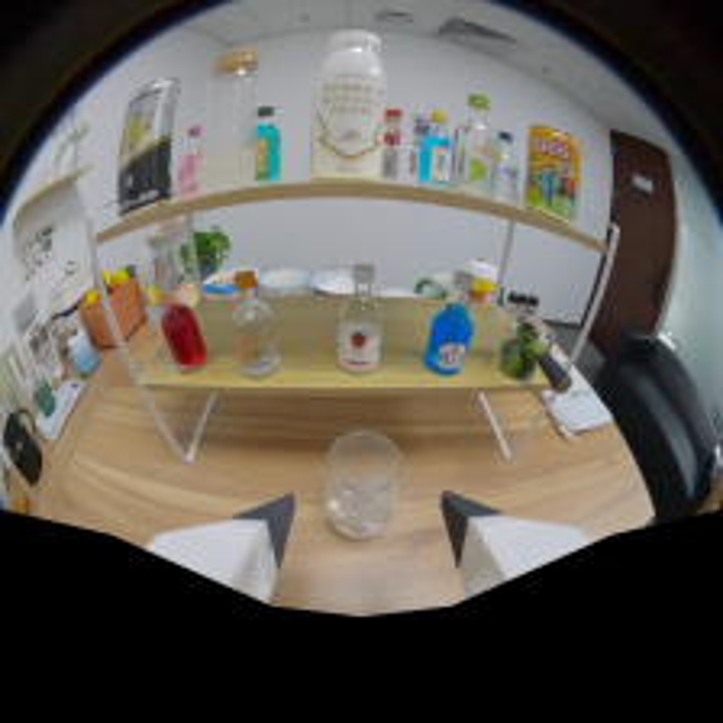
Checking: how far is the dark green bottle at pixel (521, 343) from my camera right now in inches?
It's roughly 9.9 in from the lens.
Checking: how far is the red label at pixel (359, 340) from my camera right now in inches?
It's roughly 9.4 in from the lens.
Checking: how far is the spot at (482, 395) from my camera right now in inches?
It's roughly 18.7 in from the lens.
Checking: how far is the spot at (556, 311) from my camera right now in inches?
It's roughly 91.1 in from the lens.
